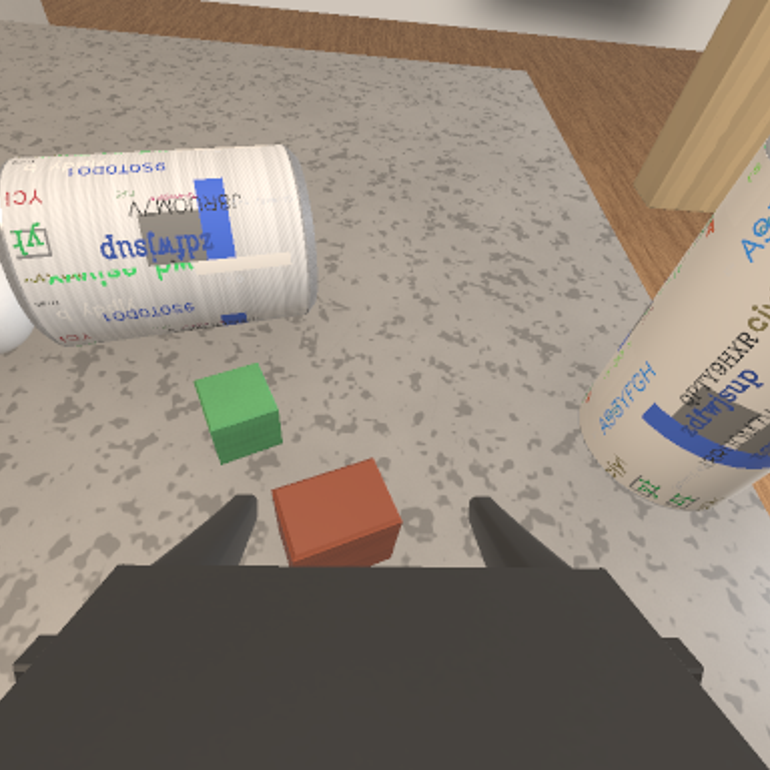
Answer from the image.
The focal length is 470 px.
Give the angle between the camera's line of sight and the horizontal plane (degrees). around 51°
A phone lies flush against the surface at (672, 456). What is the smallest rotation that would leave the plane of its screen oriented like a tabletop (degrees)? around 90°
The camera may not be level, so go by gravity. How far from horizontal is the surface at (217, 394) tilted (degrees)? around 0°
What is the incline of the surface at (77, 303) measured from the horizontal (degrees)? around 84°
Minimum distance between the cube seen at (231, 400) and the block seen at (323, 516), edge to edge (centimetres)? around 3.3 centimetres
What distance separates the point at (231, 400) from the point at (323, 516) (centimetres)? around 6.0 centimetres
